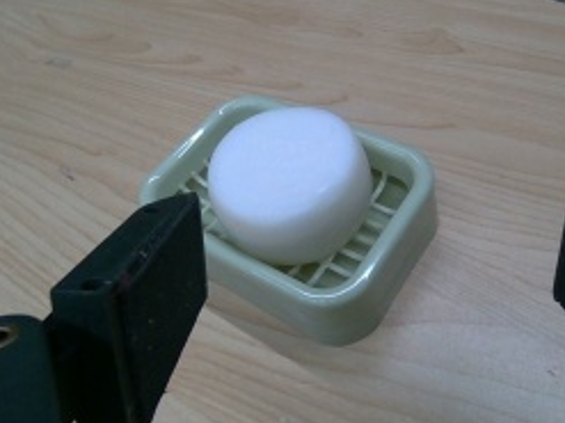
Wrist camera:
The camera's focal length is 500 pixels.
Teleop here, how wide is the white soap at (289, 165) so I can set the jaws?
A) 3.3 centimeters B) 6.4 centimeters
B

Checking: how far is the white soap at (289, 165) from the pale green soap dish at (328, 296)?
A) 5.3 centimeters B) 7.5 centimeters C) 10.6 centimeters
A

